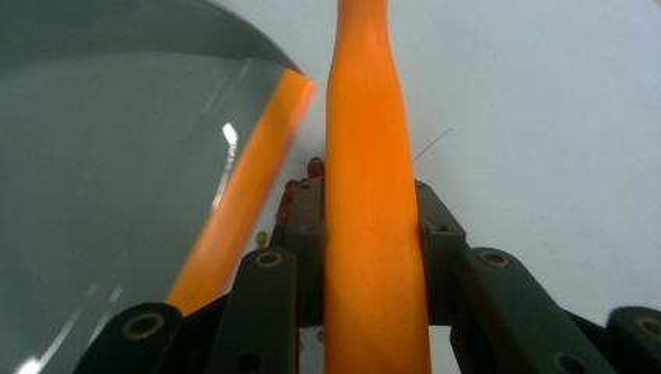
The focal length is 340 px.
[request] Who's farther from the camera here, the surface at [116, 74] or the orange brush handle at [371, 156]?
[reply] the surface at [116, 74]
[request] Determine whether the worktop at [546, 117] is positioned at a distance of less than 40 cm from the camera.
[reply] yes
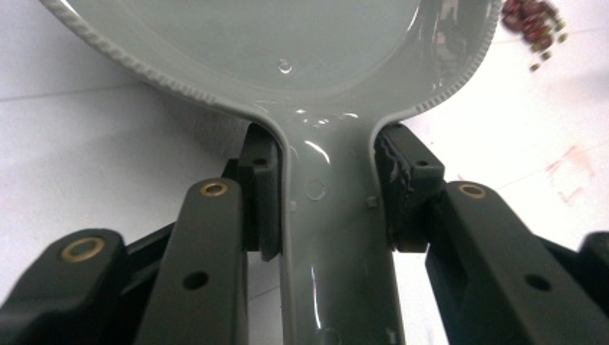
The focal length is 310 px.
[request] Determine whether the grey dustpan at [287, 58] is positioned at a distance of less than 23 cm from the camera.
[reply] yes
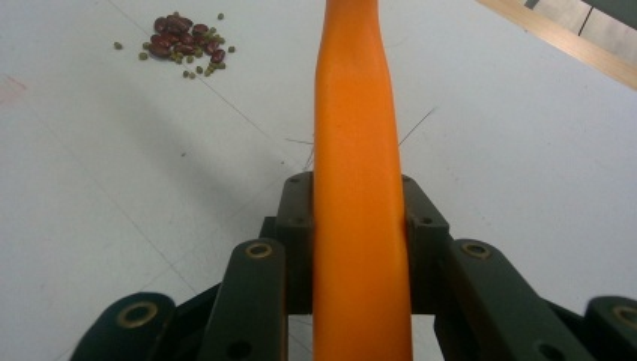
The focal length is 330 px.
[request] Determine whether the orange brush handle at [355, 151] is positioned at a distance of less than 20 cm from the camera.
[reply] yes
